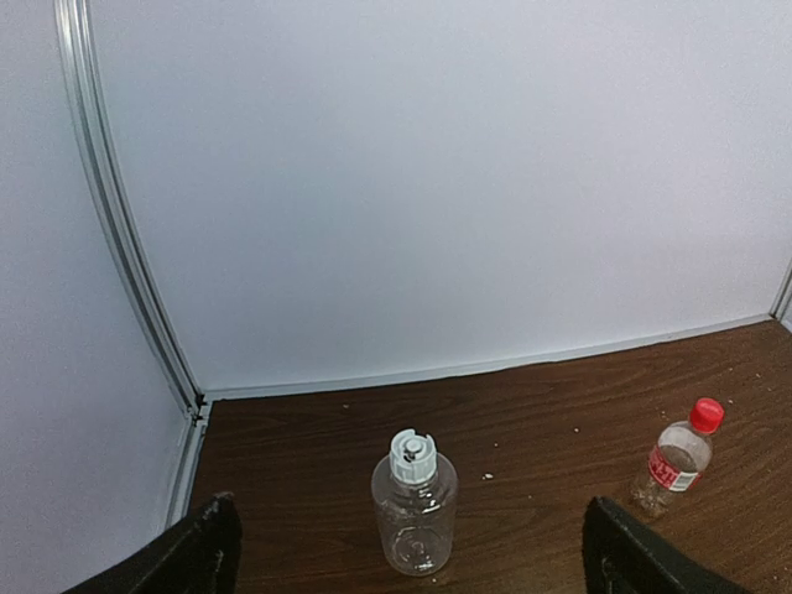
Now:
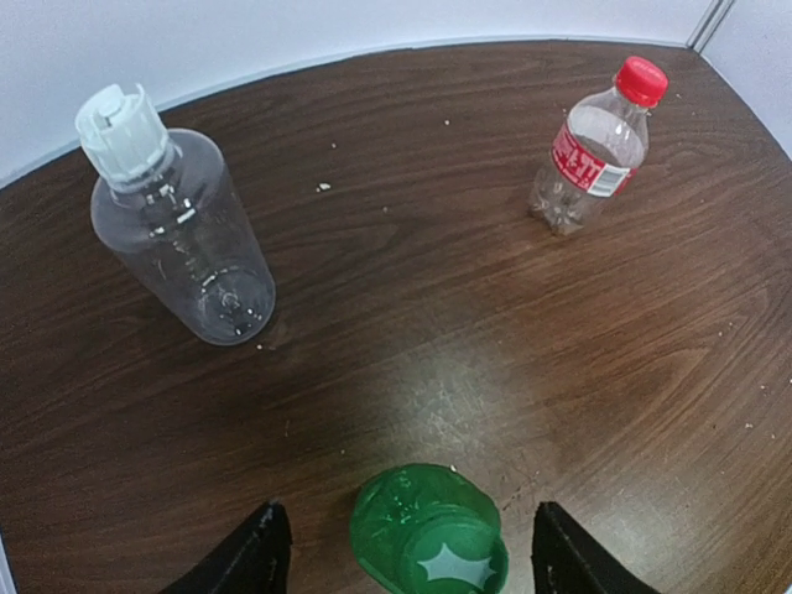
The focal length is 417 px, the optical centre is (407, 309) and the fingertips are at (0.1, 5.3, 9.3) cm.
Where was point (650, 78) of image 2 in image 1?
[710, 415]
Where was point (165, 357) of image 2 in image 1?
[361, 574]
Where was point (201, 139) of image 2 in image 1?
[444, 460]
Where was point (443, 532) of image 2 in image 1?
out of view
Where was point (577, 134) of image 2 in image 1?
[666, 444]
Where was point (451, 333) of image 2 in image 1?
[567, 585]
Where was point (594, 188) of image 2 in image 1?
[674, 486]
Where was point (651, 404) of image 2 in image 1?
out of view
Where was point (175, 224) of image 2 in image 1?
[423, 512]
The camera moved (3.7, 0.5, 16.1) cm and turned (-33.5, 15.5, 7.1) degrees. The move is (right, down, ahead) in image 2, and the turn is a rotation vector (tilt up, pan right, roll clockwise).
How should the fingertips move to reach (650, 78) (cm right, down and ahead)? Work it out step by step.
Match in image 1: (710, 415)
Lens distortion: too large to triangulate
Depth by eye ≈ 19.1 cm
Right of the camera ≈ 14.3 cm
Down from the camera ≈ -13.6 cm
From the fingertips = (right, down, depth) − fingertips = (14.3, -13.6, 19.1) − (0.1, 5.3, 9.3) = (14.2, -18.9, 9.8) cm
If I closed now, would that point be between the fingertips? no
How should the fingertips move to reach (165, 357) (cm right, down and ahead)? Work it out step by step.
Match in image 1: (361, 574)
Lens distortion: too large to triangulate
Depth by eye ≈ 26.0 cm
Right of the camera ≈ -17.1 cm
Down from the camera ≈ 3.4 cm
From the fingertips = (right, down, depth) − fingertips = (-17.1, 3.4, 26.0) − (0.1, 5.3, 9.3) = (-17.2, -1.9, 16.7) cm
If I closed now, would that point be between the fingertips? no
